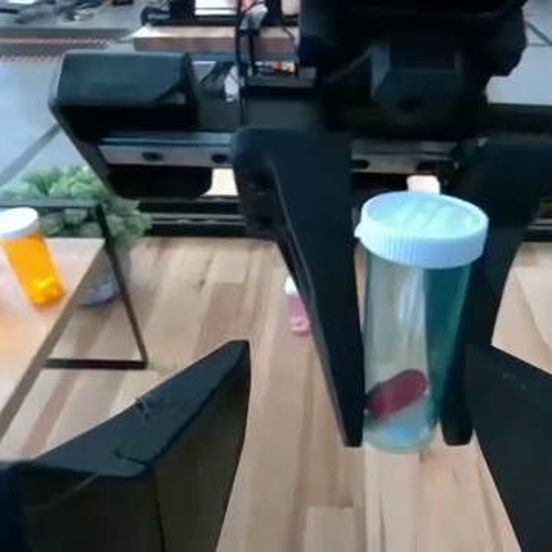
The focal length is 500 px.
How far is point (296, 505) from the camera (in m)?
0.37
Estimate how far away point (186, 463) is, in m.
0.07
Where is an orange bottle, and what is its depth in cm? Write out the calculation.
Pixel: (14, 223)
Edges: (9, 210), (41, 306)
Apparent size = √((41 - 9)² + (306 - 210)²) = 101 px
Real size ≈ 6.5 cm
Depth = focal length · real size / apparent size = 500 · 6.5 / 101 = 32.2 cm
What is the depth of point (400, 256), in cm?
9.9
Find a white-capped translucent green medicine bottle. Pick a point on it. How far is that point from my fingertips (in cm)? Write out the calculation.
Where the fingertips would meet: pixel (368, 367), depth ≈ 11.0 cm
White-capped translucent green medicine bottle: pixel (422, 229), depth ≈ 9.9 cm
Forward = object depth - fingertip depth = 9.9 - 11.0 = -1.1 cm
Right of the fingertips ≈ 1.0 cm
Down from the fingertips ≈ -2.9 cm
Total distance = √(forward² + right² + down²) = √((-1.1)² + 1.0² + (-2.9)²) = 3.3 cm
